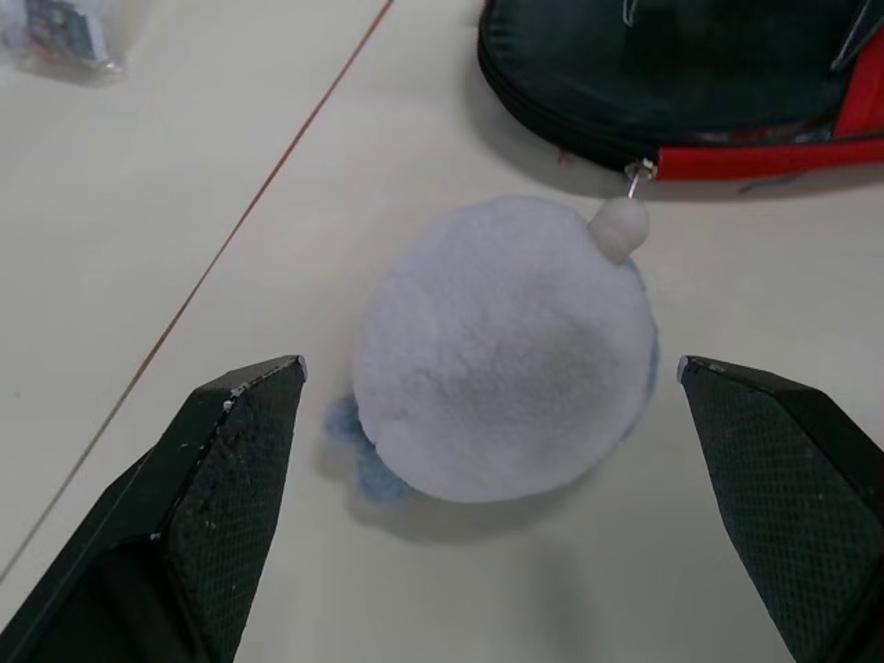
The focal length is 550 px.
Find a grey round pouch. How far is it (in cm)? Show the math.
Pixel: (504, 344)
Edge pixels: (354, 354), (658, 345)
Apparent size = √((658 - 354)² + (354 - 345)²) = 304 px
Real size ≈ 7.6 cm
Depth = focal length × real size / apparent size = 550 × 7.6 / 304 = 13.8 cm
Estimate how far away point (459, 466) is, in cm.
13.3
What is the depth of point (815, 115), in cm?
18.2
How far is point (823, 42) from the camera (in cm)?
19.3
